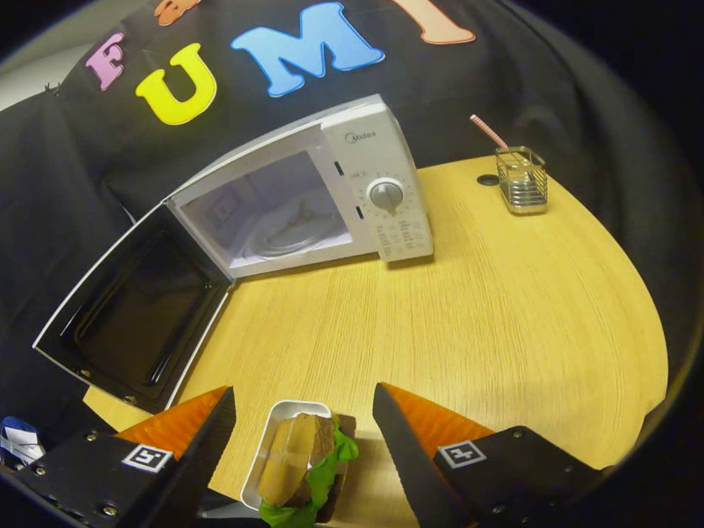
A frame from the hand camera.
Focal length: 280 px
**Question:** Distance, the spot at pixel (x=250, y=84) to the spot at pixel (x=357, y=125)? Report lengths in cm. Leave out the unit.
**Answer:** 60.6

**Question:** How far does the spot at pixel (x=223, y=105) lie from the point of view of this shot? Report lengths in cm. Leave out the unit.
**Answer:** 63.9

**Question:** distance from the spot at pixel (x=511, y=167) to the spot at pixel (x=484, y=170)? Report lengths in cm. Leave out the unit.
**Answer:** 23.5

